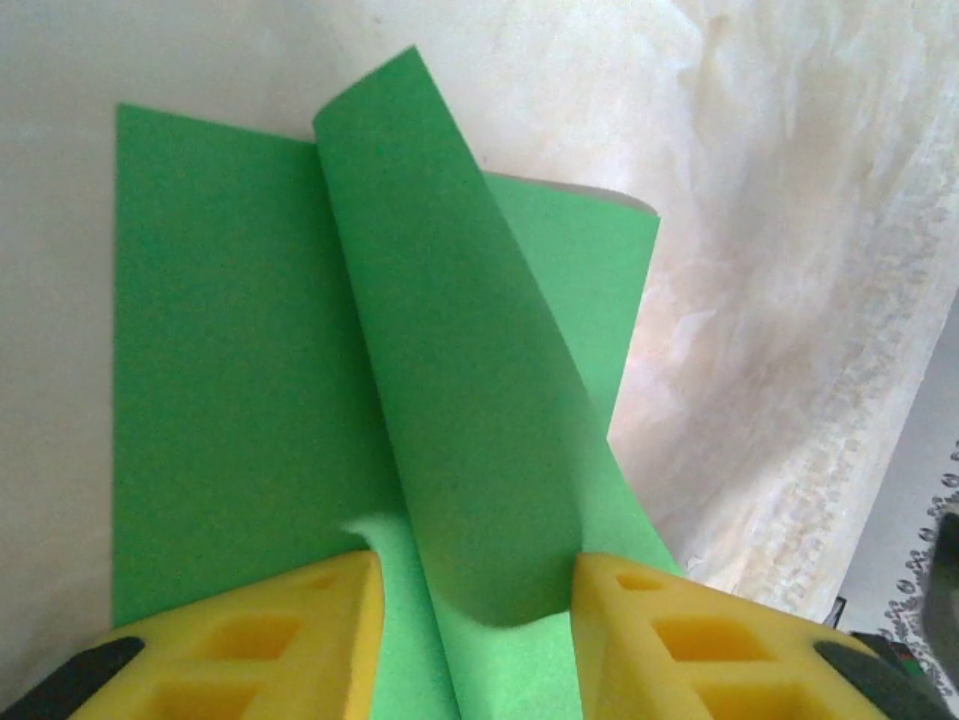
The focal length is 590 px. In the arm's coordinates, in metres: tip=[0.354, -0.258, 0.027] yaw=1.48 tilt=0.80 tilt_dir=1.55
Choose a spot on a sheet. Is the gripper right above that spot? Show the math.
Sheet: pixel (227, 377)
Spot straight below the gripper: (474, 580)
Gap right in the image ≈ -0.029 m
Gap up in the image ≈ 0.042 m
Image right, in the arm's axes = (cos(yaw), sin(yaw)) = (cos(1.48), sin(1.48)) = (0.091, 0.996)
Image up, in the arm's axes = (-sin(yaw), cos(yaw)) = (-0.996, 0.091)
Move = gap right × image right + gap up × image up = -0.029 × (0.091, 0.996) + 0.042 × (-0.996, 0.091) = (-0.044, -0.025) m
Goal = tip + move = (0.354, -0.258) + (-0.044, -0.025) = (0.310, -0.283) m
Distance to move = √((-0.044)² + (-0.025)²) = 0.051 m
Lined up (within 0.02 m)? 0.051 ≥ 0.02, so no
